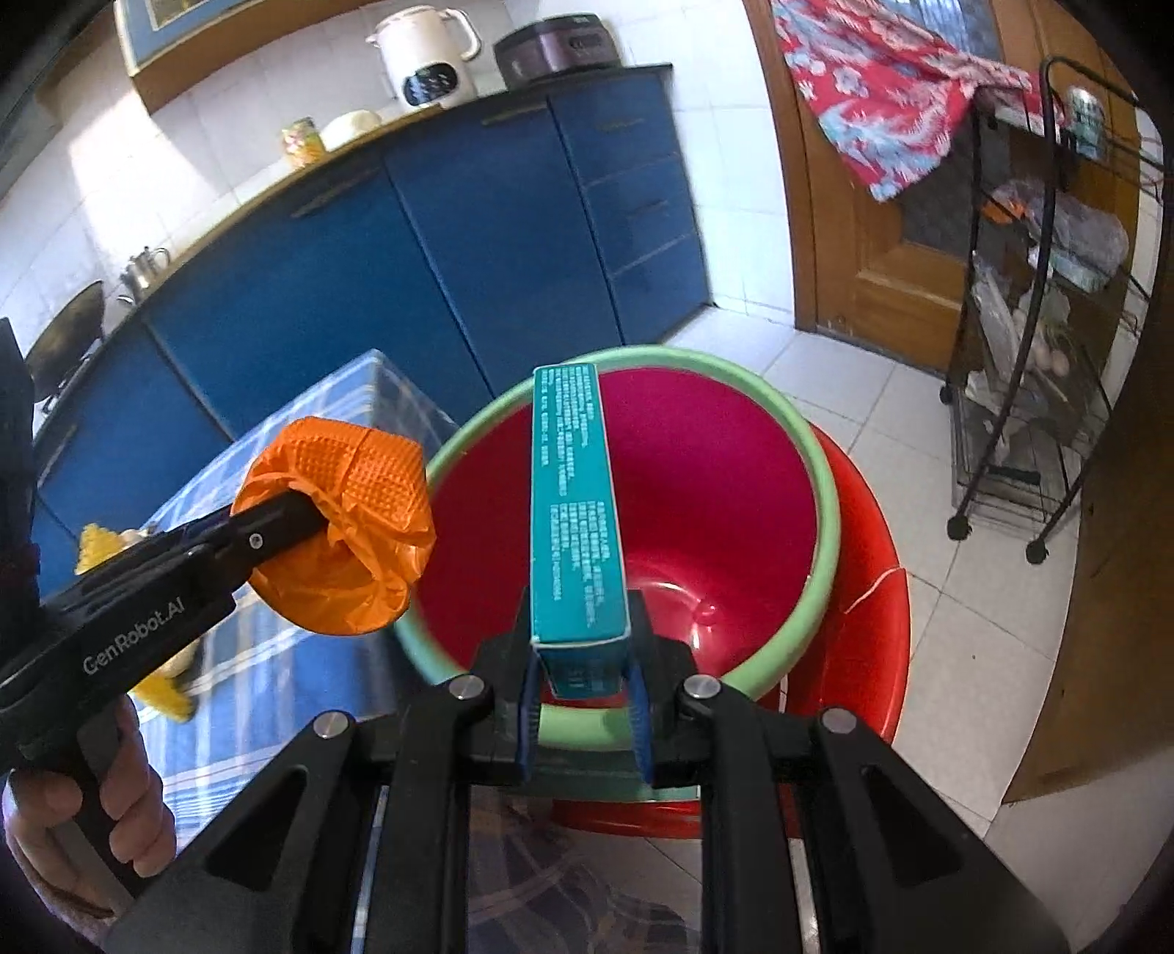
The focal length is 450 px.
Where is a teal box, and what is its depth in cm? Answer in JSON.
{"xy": [577, 558], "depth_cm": 9.4}
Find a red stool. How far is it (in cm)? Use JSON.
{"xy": [853, 664], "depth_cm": 19.3}
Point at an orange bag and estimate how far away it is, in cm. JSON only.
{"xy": [348, 581], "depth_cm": 14.5}
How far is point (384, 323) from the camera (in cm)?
70.3
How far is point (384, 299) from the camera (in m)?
0.682
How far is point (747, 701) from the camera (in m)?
0.071
